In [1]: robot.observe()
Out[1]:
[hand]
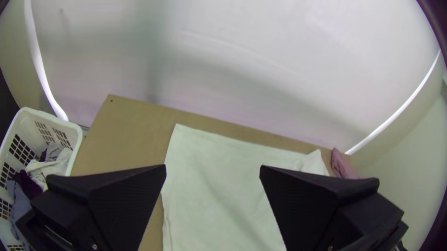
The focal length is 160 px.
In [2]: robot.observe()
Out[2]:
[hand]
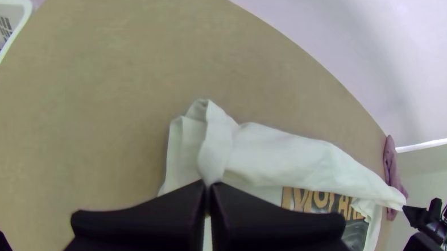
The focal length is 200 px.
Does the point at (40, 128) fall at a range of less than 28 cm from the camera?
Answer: yes
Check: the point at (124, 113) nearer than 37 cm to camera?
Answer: yes
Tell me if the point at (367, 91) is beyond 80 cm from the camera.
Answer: no
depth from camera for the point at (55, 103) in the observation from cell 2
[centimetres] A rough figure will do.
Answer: It's roughly 15 cm from the lens.
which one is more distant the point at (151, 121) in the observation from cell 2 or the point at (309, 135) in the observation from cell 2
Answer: The point at (309, 135) in the observation from cell 2, it's more distant.
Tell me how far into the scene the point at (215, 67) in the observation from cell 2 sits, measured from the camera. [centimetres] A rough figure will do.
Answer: Around 25 cm.
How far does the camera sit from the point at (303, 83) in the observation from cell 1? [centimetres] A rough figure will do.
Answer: Looks like 46 cm.
